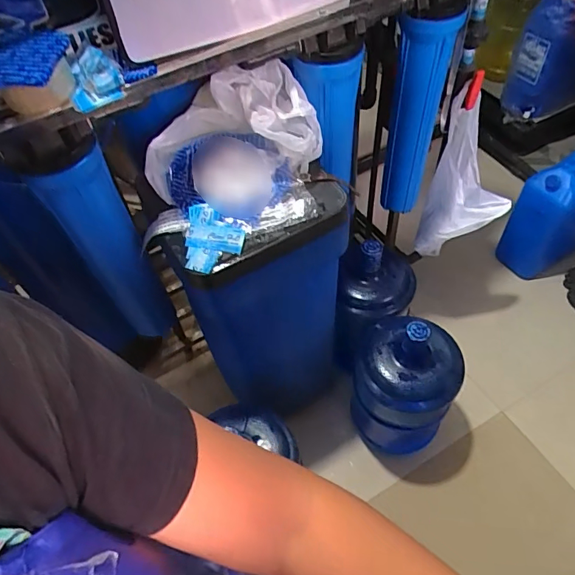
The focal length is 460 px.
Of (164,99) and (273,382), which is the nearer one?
(164,99)

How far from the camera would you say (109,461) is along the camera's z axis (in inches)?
8.99

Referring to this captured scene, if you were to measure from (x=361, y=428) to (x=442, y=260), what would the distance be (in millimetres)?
753

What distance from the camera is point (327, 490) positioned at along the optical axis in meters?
0.340

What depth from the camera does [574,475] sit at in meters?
1.269

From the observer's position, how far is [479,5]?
93.4 centimetres

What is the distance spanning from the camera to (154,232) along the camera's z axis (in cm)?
83.6

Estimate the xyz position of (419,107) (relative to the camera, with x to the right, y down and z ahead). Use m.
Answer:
(0.312, -0.425, 1.092)

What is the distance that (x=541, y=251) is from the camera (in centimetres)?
156.4

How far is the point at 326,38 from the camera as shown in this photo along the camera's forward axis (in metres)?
0.782

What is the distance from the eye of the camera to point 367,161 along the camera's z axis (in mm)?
2027

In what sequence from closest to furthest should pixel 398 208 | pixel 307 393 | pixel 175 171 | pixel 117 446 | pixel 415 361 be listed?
1. pixel 117 446
2. pixel 175 171
3. pixel 415 361
4. pixel 307 393
5. pixel 398 208

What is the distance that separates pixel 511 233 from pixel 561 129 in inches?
32.66

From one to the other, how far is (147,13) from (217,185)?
1.029 ft

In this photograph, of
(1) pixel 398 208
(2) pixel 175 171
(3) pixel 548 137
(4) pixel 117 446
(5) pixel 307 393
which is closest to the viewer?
(4) pixel 117 446

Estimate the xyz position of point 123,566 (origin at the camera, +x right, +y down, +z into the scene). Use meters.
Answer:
(-0.084, 0.143, 0.238)

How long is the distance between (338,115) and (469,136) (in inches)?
17.36

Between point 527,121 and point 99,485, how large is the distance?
220.3 cm

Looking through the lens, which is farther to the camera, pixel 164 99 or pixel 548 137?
pixel 548 137

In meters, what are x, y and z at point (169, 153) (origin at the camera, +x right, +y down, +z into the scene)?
(-0.233, -0.265, 0.915)

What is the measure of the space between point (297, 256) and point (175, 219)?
9.11 inches

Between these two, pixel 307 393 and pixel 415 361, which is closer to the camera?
pixel 415 361

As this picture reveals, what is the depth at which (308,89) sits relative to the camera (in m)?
0.864
